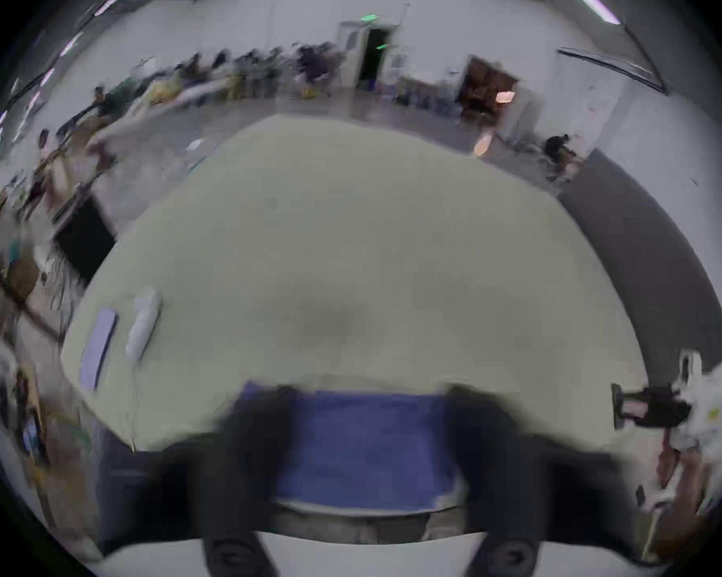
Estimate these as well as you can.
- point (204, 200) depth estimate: 47.1 centimeters.
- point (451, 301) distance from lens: 43.0 centimeters.
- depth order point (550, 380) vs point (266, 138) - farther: Point (266, 138).
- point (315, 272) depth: 41.2 centimeters.
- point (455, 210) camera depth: 62.5 centimeters.
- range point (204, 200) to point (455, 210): 70.8 centimeters.
